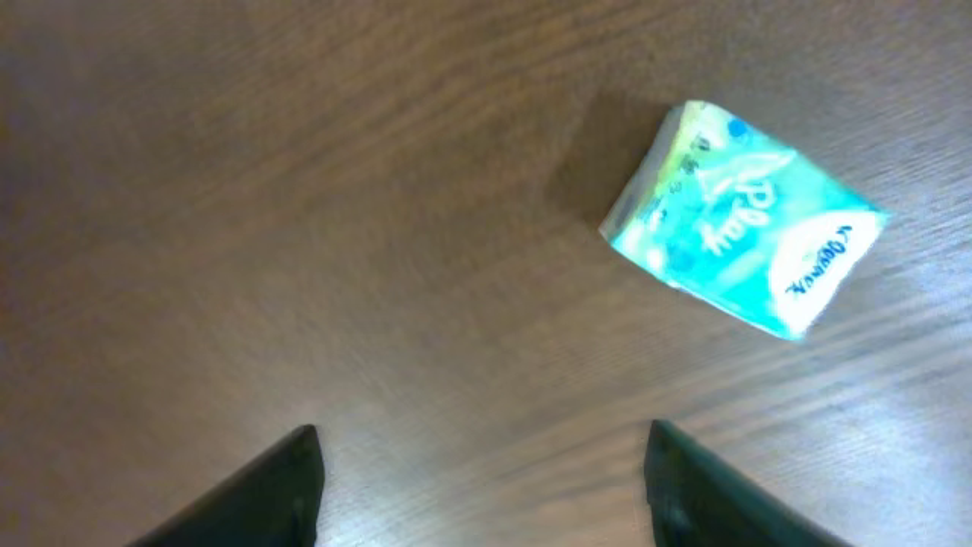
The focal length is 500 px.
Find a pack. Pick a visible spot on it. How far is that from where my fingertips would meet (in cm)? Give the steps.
Where the fingertips would meet: at (482, 449), depth ≈ 9.5 cm
Pack: at (746, 236), depth ≈ 15.8 cm
Forward = object depth − fingertip depth = 15.8 − 9.5 = 6.3 cm
Right of the fingertips ≈ 8.4 cm
Down from the fingertips ≈ -4.6 cm
Total distance = √(forward² + right² + down²) = √(6.3² + 8.4² + (-4.6)²) = 11.5 cm
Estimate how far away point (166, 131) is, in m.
0.189
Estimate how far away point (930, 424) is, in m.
0.197
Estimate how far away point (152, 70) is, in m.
0.184
